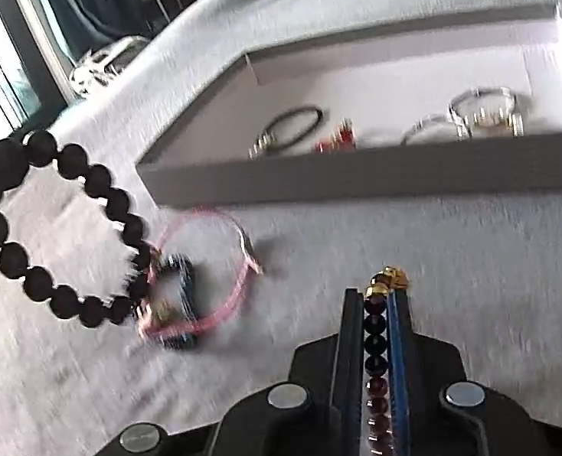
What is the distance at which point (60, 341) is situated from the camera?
10.31 inches

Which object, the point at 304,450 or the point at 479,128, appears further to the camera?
the point at 479,128

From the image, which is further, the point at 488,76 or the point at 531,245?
the point at 488,76

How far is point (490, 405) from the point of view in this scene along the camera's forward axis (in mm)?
73

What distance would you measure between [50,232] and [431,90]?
333 millimetres

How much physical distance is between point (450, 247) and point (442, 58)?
212mm

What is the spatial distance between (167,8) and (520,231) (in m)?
2.310

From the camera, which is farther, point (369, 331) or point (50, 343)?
point (50, 343)

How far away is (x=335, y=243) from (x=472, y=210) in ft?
0.234

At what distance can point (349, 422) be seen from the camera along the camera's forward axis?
78 millimetres

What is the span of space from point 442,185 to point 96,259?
0.770ft

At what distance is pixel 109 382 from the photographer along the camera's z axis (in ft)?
0.734

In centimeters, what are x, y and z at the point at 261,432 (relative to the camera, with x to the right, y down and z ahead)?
(-0.4, 3.4, 7.4)

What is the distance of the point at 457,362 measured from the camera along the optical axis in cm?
9.1

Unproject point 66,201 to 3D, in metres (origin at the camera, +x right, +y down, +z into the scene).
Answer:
(-0.201, -0.021, 0.409)

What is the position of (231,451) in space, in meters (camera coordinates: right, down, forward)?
(-0.009, 0.036, 0.070)

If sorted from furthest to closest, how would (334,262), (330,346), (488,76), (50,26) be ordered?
1. (50,26)
2. (488,76)
3. (334,262)
4. (330,346)

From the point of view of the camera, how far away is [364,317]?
115 millimetres

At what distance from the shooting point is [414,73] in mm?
351

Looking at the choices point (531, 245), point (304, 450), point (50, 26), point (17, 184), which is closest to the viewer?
point (304, 450)

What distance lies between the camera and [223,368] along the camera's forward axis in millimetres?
207

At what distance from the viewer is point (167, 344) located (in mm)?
231

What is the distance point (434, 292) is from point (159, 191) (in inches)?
7.84
